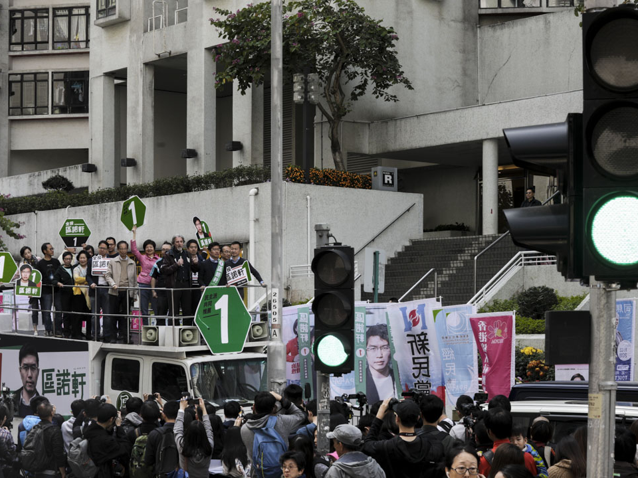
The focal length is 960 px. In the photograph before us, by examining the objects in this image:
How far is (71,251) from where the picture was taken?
17.9 metres

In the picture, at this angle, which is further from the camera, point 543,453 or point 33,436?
point 33,436

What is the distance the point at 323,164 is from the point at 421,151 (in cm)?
331

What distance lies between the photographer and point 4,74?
50.6 meters

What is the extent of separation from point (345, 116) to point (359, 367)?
1701cm

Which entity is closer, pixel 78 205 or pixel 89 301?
pixel 89 301

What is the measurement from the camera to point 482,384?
15.2 metres

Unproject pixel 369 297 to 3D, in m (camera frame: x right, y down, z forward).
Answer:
(1.34, 1.57, 25.72)

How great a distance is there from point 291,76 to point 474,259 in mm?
8950

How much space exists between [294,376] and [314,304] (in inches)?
346

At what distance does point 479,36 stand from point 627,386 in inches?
1069

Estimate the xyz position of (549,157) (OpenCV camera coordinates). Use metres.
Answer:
(1.09, -0.39, 4.53)

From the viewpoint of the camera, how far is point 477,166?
115 ft

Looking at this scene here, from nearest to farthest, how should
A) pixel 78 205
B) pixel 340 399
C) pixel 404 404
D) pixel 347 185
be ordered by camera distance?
pixel 404 404, pixel 340 399, pixel 347 185, pixel 78 205

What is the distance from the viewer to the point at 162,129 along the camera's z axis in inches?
1602

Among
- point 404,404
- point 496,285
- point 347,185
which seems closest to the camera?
point 404,404

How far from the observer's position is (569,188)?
4404 mm

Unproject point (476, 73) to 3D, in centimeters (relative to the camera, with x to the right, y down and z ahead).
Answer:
(579, -611, 3534)

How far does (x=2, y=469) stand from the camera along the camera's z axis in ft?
35.2

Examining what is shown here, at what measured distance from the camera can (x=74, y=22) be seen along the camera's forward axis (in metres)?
50.0

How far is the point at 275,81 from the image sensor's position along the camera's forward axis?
16.8 meters

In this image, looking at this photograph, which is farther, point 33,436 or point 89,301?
point 89,301

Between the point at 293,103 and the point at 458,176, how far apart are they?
264 inches
